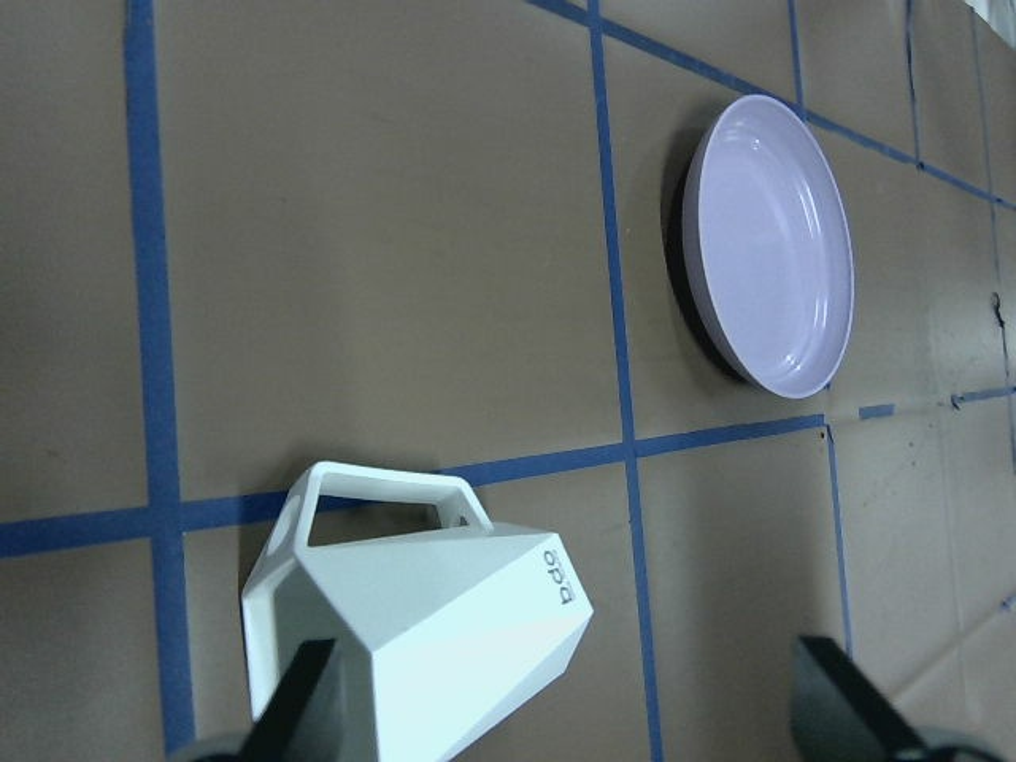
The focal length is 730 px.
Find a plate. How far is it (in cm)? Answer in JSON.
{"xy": [767, 237], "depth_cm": 50.9}
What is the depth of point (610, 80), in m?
0.411
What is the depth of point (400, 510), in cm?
29.9
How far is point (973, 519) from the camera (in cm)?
77.6
